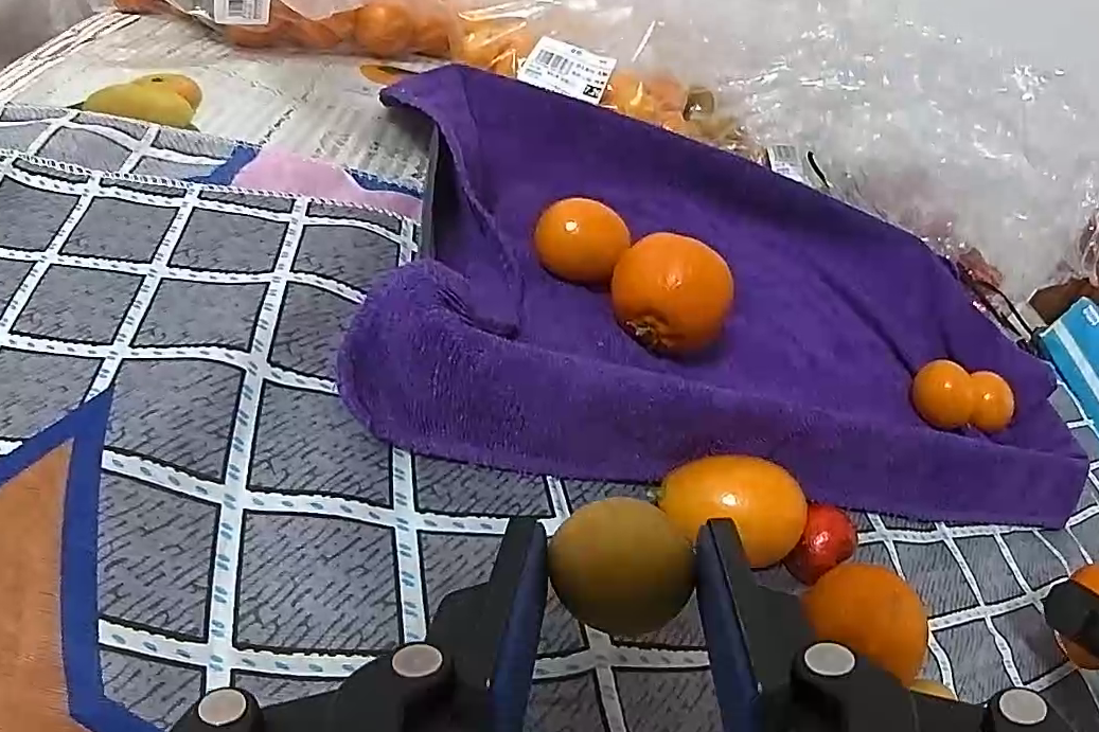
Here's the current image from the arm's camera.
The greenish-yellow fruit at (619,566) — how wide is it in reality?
Around 0.027 m
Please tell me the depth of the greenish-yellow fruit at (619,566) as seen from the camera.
Around 0.109 m
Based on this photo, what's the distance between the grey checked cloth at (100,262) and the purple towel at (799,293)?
Around 0.311 m
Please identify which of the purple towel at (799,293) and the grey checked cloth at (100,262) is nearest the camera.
The grey checked cloth
